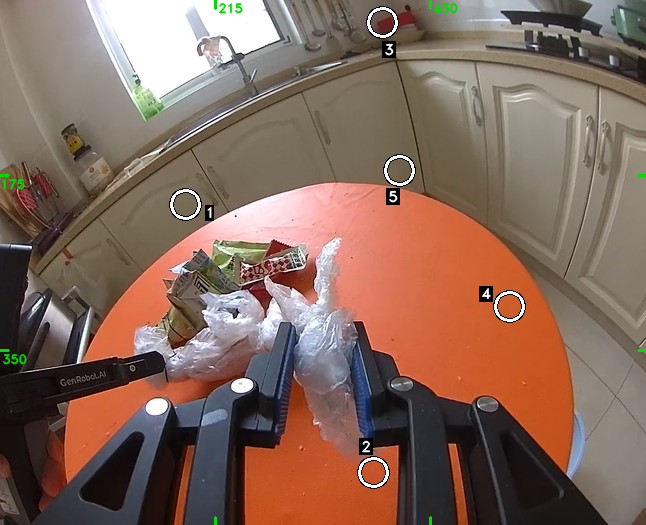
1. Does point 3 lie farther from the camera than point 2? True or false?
true
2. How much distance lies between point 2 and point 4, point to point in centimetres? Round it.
13 centimeters
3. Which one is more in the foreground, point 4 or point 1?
point 4
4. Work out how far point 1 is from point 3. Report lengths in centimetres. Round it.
134 centimeters
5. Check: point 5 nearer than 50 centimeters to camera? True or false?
false
